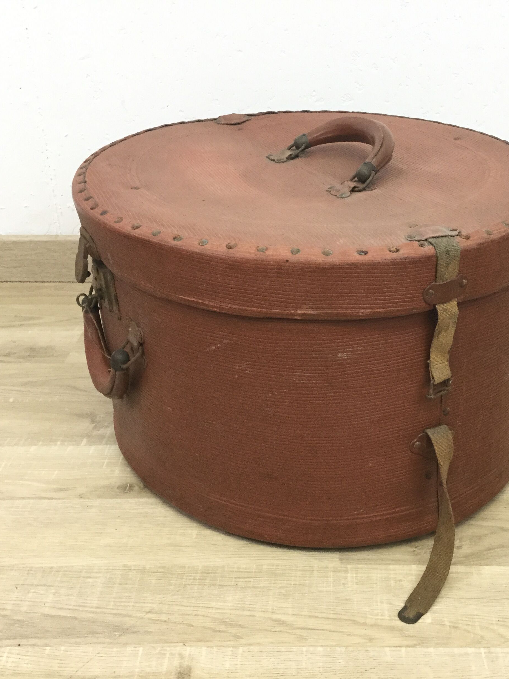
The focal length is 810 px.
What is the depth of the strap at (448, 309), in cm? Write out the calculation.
Opposite edges: (443, 236), (445, 380)
Physical size ≈ 12.2 cm
Apparent size = sqrt((445 - 443)^2 + (380 - 236)^2) = 144 px
Distance from the camera = focal length * physical size / apparent size = 810 * 12.2 / 144 = 68.6 cm
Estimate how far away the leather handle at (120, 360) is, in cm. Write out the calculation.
Opposite edges: (90, 287), (108, 397)
Physical size ≈ 11.2 cm
Apparent size = sqrt((108 - 90)^2 + (397 - 287)^2) = 111 px
Distance from the camera = focal length * physical size / apparent size = 810 * 11.2 / 111 = 81.7 cm
